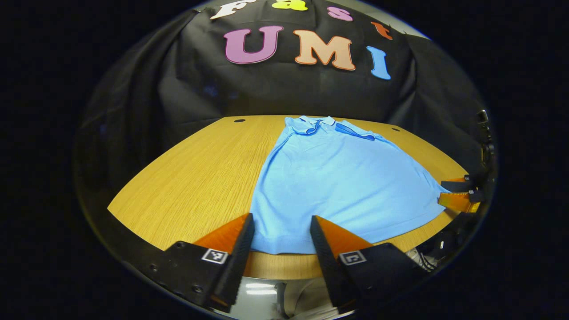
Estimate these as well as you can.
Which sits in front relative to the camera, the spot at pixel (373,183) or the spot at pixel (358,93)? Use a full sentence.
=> The spot at pixel (373,183) and the spot at pixel (358,93) differ in depth, and the closer of them is the spot at pixel (373,183).
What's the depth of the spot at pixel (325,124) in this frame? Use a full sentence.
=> In camera coordinates, the spot at pixel (325,124) has a depth of 52.2 centimeters.
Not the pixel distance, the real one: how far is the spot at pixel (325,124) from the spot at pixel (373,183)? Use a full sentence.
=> The spot at pixel (325,124) and the spot at pixel (373,183) sit about 38.2 centimeters from each other.
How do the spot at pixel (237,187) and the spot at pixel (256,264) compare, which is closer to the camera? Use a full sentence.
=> Of the spot at pixel (237,187) and the spot at pixel (256,264), nearest the camera position is the spot at pixel (256,264).
